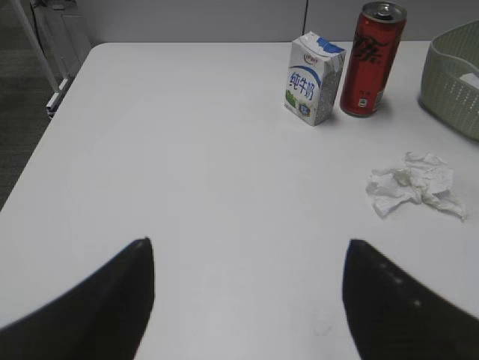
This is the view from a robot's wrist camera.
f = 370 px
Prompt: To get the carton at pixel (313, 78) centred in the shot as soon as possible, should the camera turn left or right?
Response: right

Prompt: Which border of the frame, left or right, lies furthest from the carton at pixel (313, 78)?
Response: left

